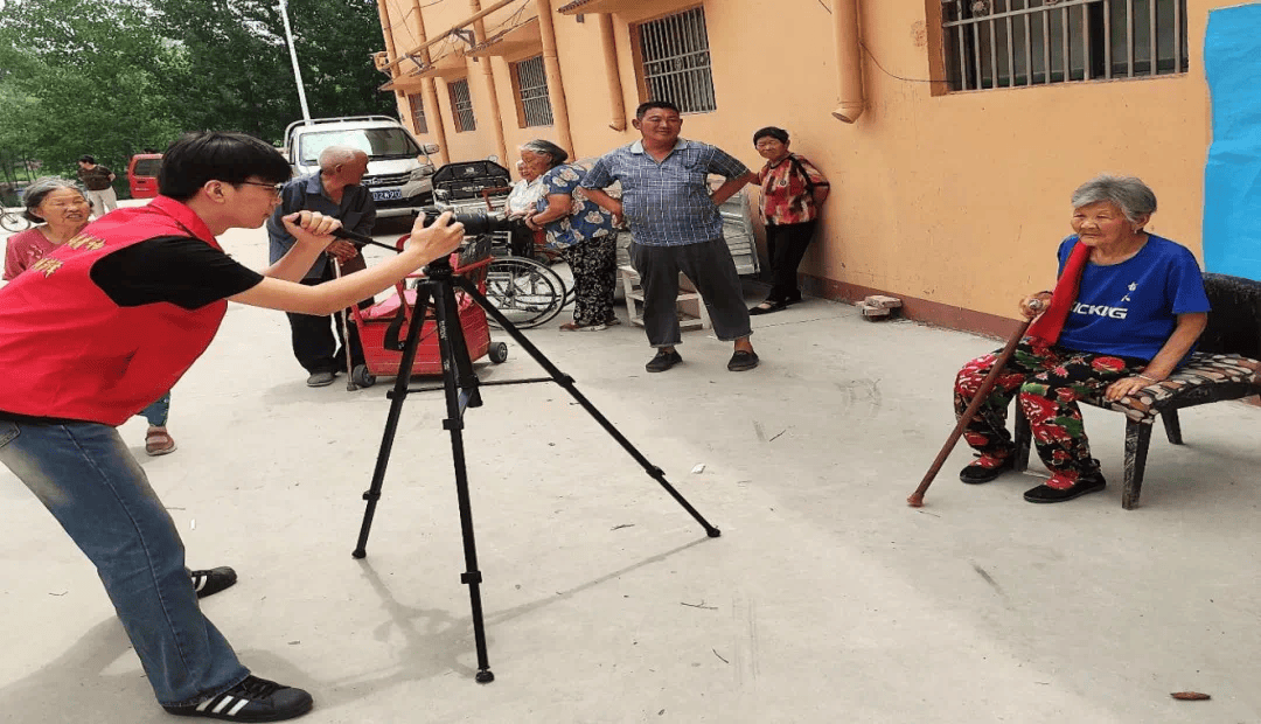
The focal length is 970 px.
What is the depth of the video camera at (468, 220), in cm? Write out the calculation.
Endpoints: (424, 220), (520, 224)
Physical size ≈ 33.2 cm
Apparent size = √((520 - 424)² + (224 - 220)²) = 96 px
Distance = focal length × physical size / apparent size = 970 × 33.2 / 96 = 335.5 cm
